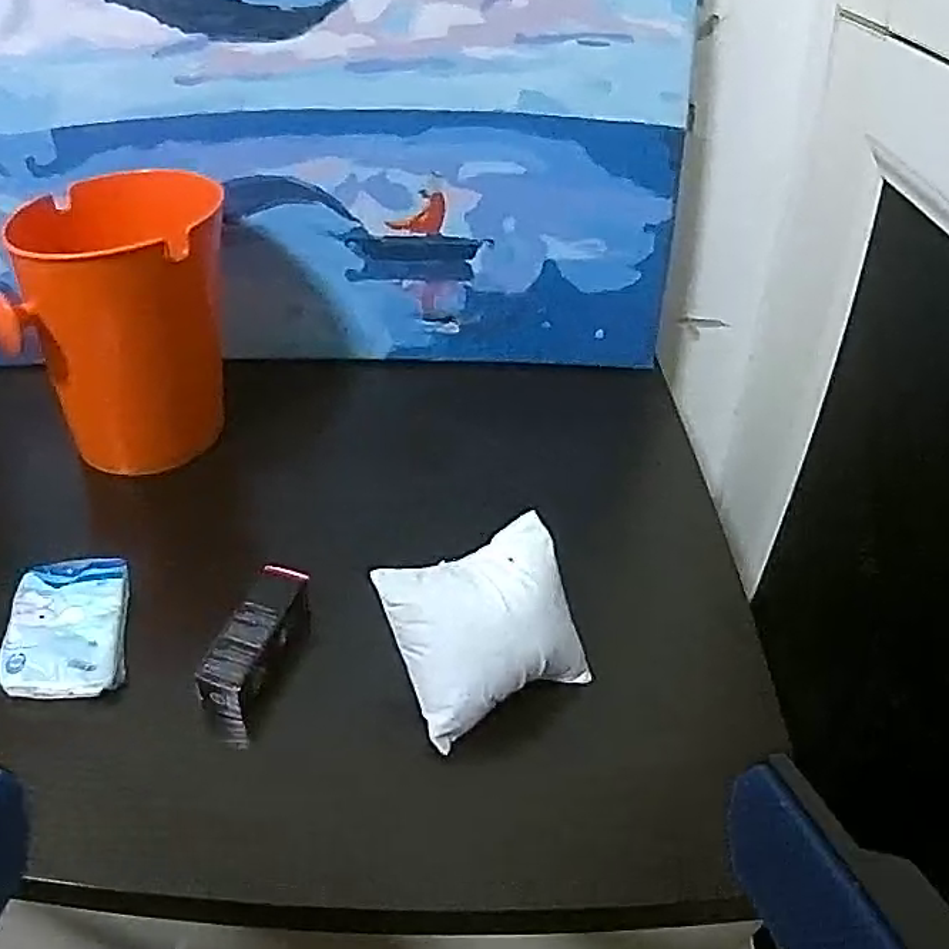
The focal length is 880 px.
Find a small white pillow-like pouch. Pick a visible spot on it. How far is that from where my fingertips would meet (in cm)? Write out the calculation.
Where the fingertips would meet: pixel (386, 773), depth ≈ 12.9 cm
Small white pillow-like pouch: pixel (482, 626), depth ≈ 34.4 cm
Ahead = object depth − fingertip depth = 34.4 − 12.9 = 21.5 cm
Right of the fingertips ≈ 3.9 cm
Down from the fingertips ≈ 0.1 cm
Straight-line distance = √(ahead² + right² + down²) = √(21.5² + 3.9² + 0.1²) = 21.9 cm
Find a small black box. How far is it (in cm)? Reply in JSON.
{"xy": [252, 656], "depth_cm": 36.7}
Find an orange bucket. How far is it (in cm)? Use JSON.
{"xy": [123, 317], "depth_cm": 41.4}
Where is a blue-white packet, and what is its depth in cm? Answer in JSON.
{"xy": [66, 626], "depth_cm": 39.4}
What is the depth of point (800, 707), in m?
0.55
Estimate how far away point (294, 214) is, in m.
0.51
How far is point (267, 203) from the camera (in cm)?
51.1
